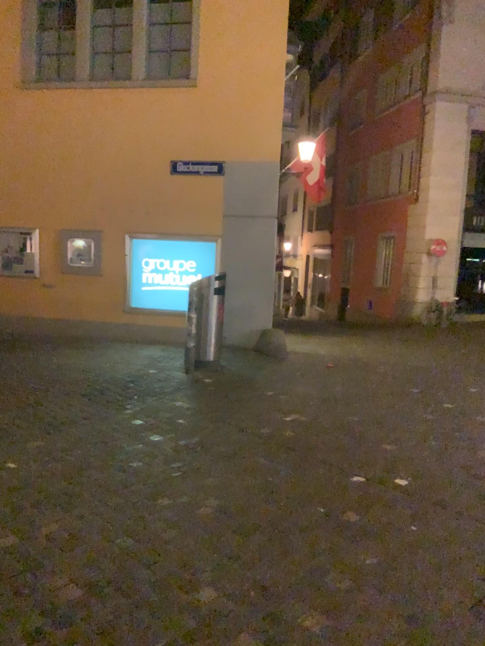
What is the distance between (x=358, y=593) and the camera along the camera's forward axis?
7.95ft

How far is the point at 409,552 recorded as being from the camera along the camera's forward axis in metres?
2.78

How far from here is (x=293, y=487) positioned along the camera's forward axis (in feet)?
11.6

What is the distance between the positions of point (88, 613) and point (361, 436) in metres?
2.86

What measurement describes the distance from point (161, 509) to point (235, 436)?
140cm

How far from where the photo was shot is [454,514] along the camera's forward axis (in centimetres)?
324

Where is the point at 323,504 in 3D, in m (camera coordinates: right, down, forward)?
(0.50, 1.15, 3.28)

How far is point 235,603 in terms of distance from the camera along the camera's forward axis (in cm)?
233

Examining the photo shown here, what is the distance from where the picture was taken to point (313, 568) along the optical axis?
2.61 m

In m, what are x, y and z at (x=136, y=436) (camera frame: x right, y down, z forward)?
(-0.85, 0.97, 4.36)

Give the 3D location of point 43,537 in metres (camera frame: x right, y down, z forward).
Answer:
(-1.02, 1.14, 2.78)

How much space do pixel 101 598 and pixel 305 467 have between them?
1.88m

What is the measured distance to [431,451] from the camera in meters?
4.29

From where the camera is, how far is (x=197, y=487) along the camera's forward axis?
3465mm

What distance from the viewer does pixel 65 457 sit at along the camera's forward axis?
12.7ft
